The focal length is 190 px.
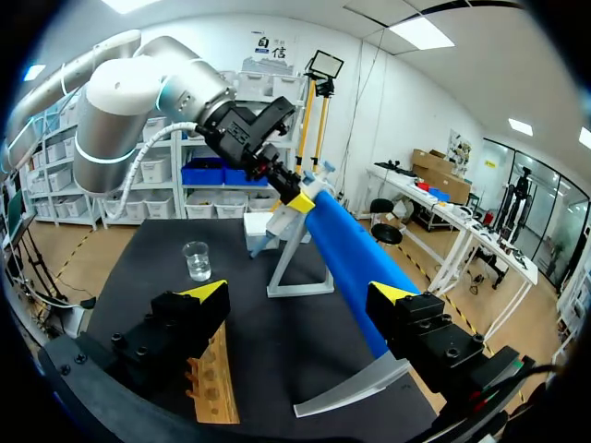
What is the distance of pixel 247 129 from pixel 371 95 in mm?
2731

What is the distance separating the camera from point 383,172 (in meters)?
2.11

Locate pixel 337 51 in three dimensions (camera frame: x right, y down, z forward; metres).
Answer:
(0.489, -2.105, 1.806)

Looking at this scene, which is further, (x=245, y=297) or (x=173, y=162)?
(x=173, y=162)

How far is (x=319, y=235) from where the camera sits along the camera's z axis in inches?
11.24

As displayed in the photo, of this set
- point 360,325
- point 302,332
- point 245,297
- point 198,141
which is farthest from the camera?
point 198,141

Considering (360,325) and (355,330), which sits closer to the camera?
(360,325)

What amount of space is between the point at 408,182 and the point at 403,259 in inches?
34.03

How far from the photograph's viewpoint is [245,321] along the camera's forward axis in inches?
13.90

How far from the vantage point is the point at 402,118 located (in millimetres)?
2461

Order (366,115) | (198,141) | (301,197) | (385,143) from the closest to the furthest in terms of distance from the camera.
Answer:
(301,197)
(198,141)
(366,115)
(385,143)

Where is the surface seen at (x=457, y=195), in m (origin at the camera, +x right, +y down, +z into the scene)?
(2.534, -0.320, 2.353)

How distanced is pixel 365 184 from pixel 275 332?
2763mm

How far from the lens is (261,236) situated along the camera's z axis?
1.846 feet

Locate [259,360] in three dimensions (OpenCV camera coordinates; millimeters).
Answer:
(-74, 265, 278)

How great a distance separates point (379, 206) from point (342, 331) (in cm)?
155.3

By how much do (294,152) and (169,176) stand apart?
4.769 ft

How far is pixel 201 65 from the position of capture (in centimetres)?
18.1

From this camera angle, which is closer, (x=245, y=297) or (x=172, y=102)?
(x=172, y=102)

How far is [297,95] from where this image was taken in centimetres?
155.0

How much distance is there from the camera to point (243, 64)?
165.4cm

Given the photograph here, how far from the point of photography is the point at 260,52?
1.63 m

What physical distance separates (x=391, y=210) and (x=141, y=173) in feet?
8.54
